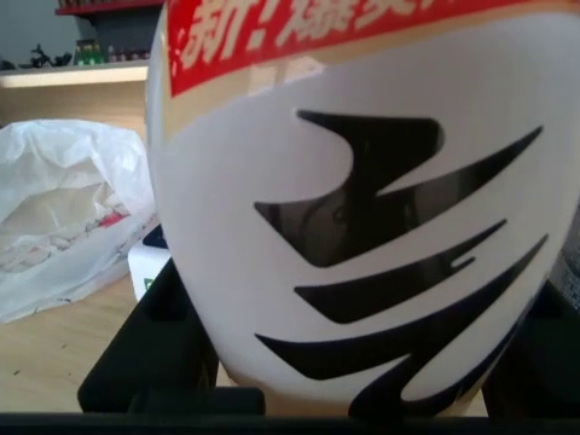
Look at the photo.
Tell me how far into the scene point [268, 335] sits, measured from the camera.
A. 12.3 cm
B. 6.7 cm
B

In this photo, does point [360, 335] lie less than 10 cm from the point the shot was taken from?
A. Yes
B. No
A

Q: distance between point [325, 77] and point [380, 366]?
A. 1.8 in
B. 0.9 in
A

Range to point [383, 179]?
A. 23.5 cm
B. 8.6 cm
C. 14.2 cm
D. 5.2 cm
D

